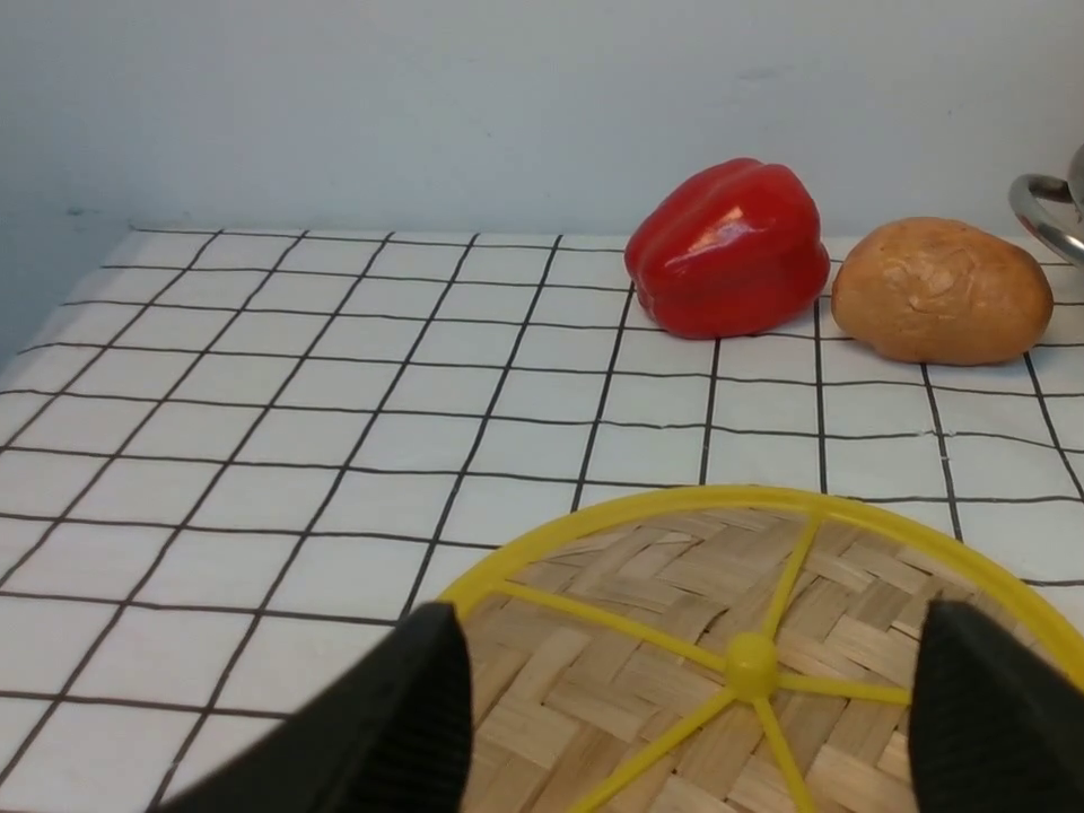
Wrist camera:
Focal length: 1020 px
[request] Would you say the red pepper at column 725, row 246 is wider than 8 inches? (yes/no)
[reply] no
